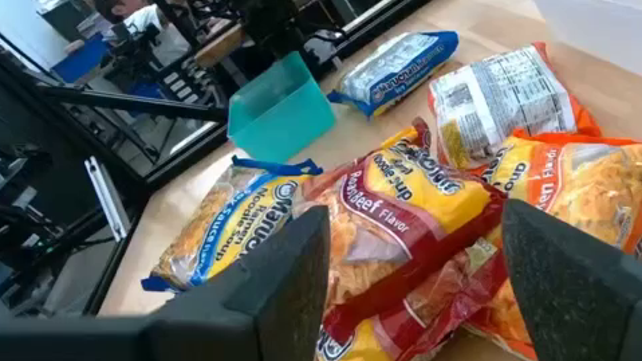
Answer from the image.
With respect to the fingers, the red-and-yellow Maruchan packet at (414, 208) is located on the right.
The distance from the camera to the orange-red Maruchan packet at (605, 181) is 21 cm.
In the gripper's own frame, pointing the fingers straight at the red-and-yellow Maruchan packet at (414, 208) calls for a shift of 1 cm right and 6 cm down.
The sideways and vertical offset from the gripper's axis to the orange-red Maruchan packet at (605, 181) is 10 cm right and 3 cm down.
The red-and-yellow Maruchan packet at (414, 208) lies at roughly 24 cm from the camera.
